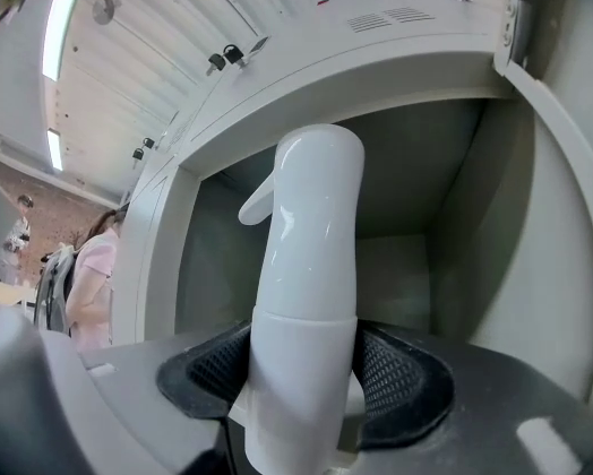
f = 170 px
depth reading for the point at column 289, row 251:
7.6 cm
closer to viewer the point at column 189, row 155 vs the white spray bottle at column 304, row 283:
The white spray bottle at column 304, row 283
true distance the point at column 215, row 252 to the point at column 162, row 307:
9.5 cm
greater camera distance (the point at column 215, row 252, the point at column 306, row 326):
The point at column 215, row 252
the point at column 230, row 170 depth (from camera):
18.8 cm
